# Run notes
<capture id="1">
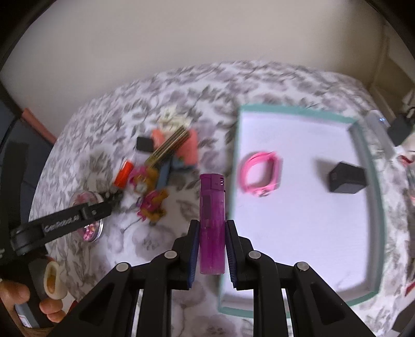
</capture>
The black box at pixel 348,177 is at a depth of 5.9in.
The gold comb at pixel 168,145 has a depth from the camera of 9.1in.
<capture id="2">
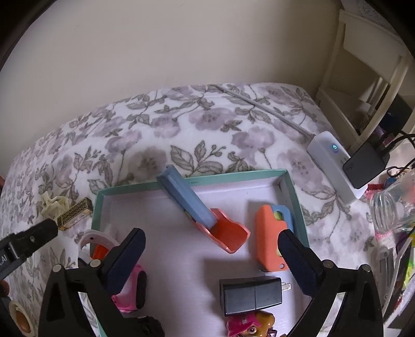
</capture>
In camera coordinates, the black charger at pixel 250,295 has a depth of 4.0in.
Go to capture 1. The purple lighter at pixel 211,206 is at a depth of 4.7in.
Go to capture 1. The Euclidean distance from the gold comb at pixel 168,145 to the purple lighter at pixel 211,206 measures 5.8in.
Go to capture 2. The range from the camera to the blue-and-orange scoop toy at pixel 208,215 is 5.6in.
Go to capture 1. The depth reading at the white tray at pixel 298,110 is 8.8in.
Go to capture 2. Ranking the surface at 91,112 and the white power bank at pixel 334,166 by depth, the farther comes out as the surface at 91,112.
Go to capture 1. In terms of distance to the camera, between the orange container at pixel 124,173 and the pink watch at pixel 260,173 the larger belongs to the orange container.
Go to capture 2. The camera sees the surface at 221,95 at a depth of 11.2in.
